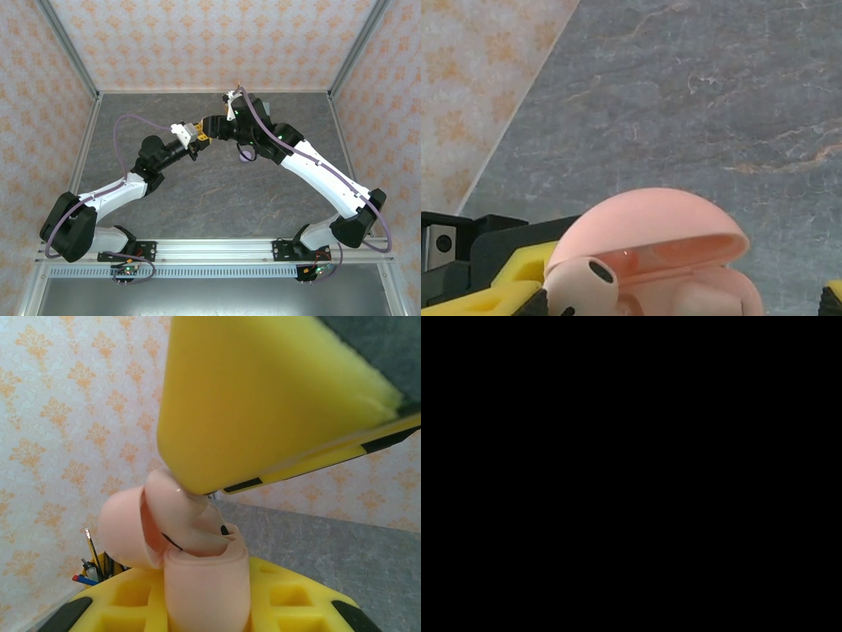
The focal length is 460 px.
Input: how far from the open charging case located at <653, 232> are the gripper tips right now
Reply in plain English.
Output: The gap is 1.7 cm.
